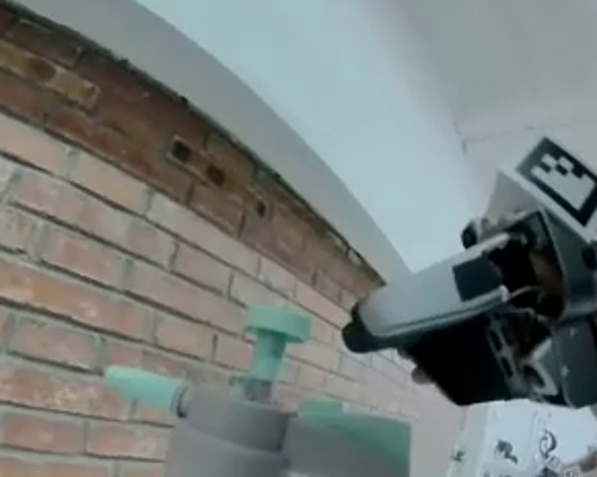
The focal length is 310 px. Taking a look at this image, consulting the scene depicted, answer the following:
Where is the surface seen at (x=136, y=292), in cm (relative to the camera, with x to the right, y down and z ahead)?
(-22.1, 6.7, 39.0)

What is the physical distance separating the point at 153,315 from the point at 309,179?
1.261ft

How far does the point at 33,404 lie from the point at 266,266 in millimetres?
469

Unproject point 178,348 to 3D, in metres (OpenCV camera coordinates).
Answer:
(-0.178, 0.161, 0.423)

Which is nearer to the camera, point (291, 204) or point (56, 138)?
point (56, 138)

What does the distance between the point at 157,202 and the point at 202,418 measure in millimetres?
397

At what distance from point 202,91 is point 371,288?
73.3 centimetres

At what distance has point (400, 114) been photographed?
40.83 inches

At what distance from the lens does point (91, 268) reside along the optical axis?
1.141 ft

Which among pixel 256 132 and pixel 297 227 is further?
pixel 297 227

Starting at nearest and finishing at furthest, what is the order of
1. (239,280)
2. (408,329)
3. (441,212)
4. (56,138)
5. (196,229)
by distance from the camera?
1. (408,329)
2. (56,138)
3. (196,229)
4. (239,280)
5. (441,212)

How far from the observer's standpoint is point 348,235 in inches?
30.90

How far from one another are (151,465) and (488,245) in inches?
18.83

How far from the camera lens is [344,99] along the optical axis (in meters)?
0.703

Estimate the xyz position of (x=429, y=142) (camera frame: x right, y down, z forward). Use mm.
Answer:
(517, -389, 1304)

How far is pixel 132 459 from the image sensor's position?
315mm

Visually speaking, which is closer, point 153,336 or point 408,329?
point 408,329

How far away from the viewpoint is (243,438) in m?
0.118

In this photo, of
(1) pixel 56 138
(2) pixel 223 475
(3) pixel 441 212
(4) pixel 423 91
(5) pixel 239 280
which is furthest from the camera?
(4) pixel 423 91

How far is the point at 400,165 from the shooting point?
0.922 meters

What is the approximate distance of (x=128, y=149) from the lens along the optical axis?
17.03 inches

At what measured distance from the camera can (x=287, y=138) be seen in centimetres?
53.8

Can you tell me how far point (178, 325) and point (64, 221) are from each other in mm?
223
